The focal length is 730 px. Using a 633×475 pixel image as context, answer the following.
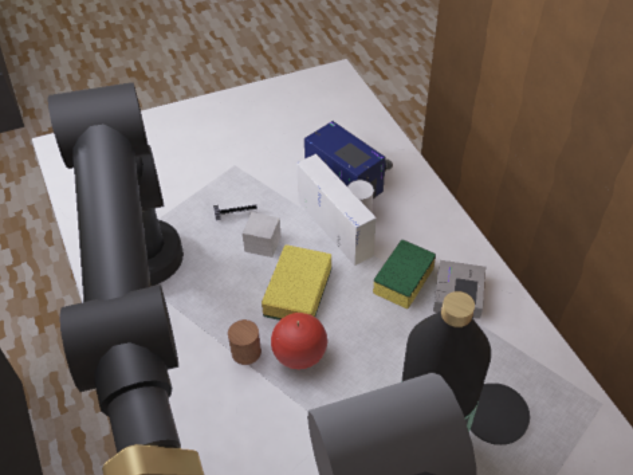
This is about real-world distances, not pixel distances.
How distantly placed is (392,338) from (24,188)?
59.54 inches

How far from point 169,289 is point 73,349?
399 mm

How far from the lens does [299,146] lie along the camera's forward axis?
1291mm

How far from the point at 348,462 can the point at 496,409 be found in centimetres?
57.7

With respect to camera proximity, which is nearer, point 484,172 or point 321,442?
point 321,442

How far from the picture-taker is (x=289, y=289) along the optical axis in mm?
1045

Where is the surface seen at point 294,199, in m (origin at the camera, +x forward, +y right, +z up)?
(1.208, -0.035, 0.062)

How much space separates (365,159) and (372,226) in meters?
0.137

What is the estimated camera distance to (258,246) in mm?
1115

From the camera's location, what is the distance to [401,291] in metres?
1.036

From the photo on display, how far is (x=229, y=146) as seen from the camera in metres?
1.292

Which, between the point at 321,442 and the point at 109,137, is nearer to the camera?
the point at 321,442

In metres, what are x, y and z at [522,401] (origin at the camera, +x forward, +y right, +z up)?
(0.951, 0.273, -0.218)

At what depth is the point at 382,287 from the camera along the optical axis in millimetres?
1052

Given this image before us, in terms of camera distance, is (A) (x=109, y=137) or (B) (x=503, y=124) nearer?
(A) (x=109, y=137)

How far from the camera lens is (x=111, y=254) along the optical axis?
0.753 metres

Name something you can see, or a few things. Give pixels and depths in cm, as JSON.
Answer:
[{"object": "box", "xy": [346, 156], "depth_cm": 115.6}, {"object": "coaster", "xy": [500, 415], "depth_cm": 94.0}, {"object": "cylinder", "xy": [244, 341], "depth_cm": 97.2}]

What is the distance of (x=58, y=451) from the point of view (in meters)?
1.658
